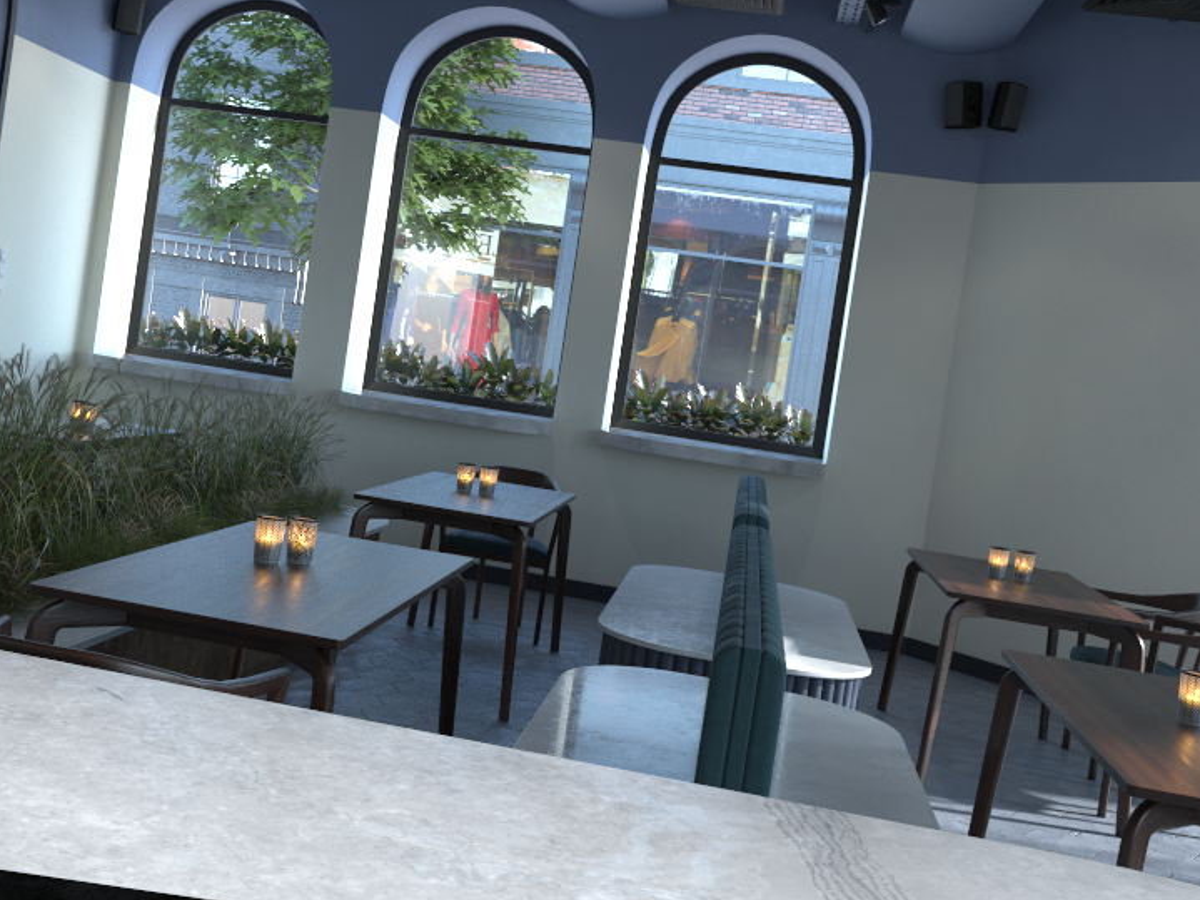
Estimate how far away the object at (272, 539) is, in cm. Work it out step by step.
Opposite edges: (271, 514), (268, 566)
True span ≈ 13.4 cm
Apparent span = √((271 − 268)² + (566 − 514)²) = 52 px
Focal length ≈ 1480 px
Depth = focal length × true span ÷ apparent span = 1480 × 13.4 ÷ 52 = 381.4 cm
